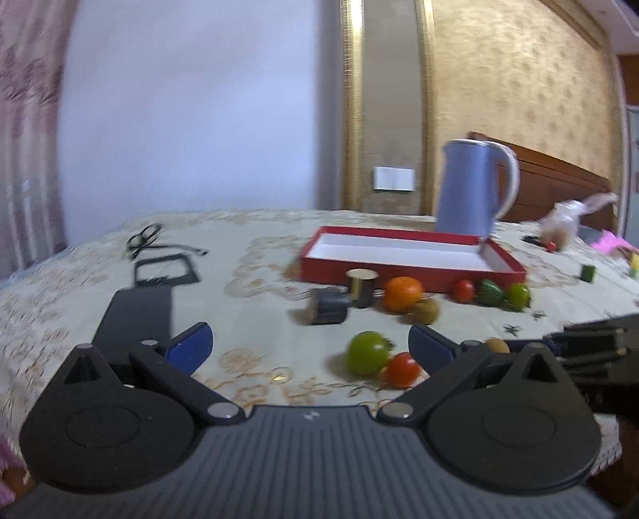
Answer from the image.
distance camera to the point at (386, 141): 107.8 cm
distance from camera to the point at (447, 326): 27.3 cm
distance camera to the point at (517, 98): 117.5 cm
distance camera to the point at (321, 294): 27.5 cm
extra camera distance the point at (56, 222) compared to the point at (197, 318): 65.5 cm
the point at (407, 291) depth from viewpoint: 29.9 cm
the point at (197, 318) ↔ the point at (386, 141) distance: 102.6 cm
